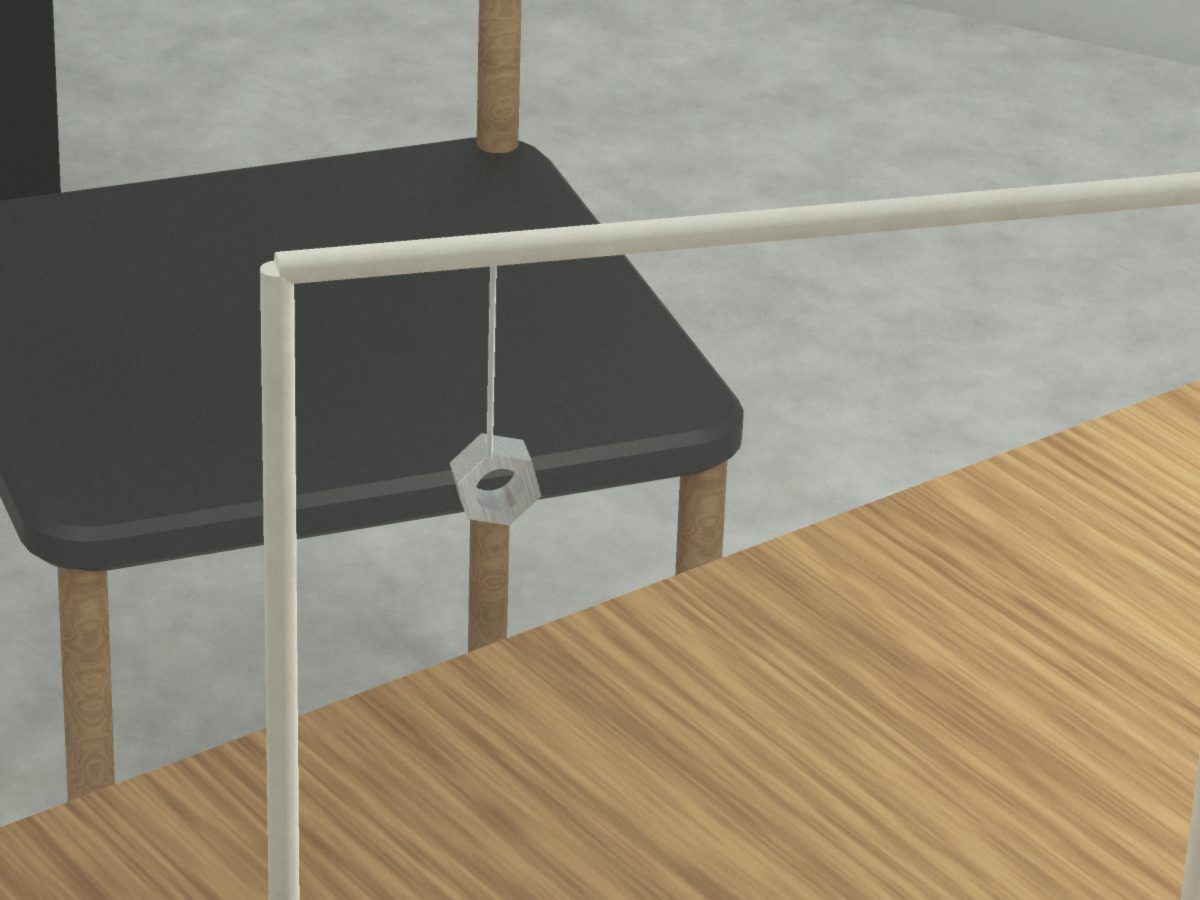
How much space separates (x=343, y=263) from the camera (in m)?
1.274

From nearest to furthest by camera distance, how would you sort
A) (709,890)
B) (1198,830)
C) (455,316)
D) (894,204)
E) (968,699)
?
(894,204) < (1198,830) < (709,890) < (968,699) < (455,316)

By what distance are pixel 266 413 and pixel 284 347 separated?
1.01 inches

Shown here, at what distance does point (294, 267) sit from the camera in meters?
1.270

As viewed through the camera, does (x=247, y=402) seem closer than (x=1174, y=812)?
No

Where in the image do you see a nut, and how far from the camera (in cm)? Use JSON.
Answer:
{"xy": [503, 498], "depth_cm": 134.6}

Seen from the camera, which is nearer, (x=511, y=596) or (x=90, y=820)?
(x=90, y=820)

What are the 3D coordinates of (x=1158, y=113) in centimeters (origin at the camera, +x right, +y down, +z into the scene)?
(53.1, -32.0, 383.8)

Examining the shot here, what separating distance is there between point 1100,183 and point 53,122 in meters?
2.044

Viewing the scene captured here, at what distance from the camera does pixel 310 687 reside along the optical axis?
2.957m

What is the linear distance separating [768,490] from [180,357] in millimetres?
875

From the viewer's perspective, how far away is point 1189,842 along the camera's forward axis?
1.488 m

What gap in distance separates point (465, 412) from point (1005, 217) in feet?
3.572

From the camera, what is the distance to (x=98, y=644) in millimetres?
2308

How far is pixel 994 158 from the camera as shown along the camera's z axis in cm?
374.4

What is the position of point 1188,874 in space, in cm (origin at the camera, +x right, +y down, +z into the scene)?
(21.8, 15.7, 149.3)

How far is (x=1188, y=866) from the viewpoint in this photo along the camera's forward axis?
149.2 cm

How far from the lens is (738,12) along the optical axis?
4.008m
